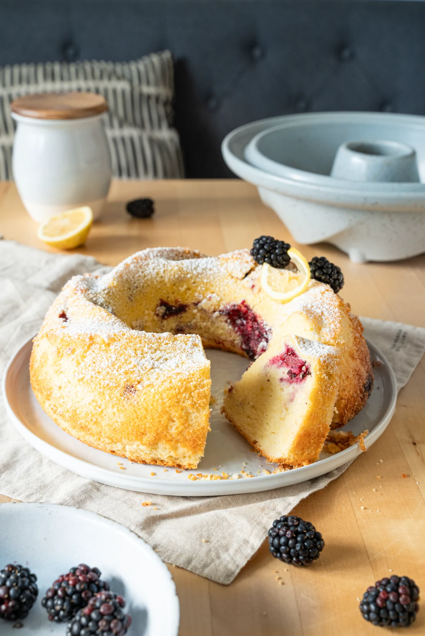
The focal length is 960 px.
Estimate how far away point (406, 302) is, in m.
0.751
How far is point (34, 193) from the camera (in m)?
0.830
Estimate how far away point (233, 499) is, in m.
0.531
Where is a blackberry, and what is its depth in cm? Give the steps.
Pixel: (72, 592)
Edges: (47, 614), (99, 570)
Size in pixels = √((99 - 47)² + (614 - 570)²) = 68 px
Physical size ≈ 3.3 cm
Distance from the camera = focal length · physical size / size in pixels = 960 · 3.3 / 68 = 46.6 cm
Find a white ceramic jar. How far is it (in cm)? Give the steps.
Pixel: (61, 153)
Edges: (58, 94), (64, 210)
Size in pixels = √((64 - 58)² + (210 - 94)²) = 116 px
Physical size ≈ 9.9 cm
Distance from the camera = focal length · physical size / size in pixels = 960 · 9.9 / 116 = 81.9 cm
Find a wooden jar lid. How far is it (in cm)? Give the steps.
Pixel: (60, 105)
Edges: (10, 107), (107, 104)
Size in pixels = √((107 - 10)² + (107 - 104)²) = 97 px
Physical size ≈ 8.1 cm
Distance from the camera = focal length · physical size / size in pixels = 960 · 8.1 / 97 = 80.2 cm
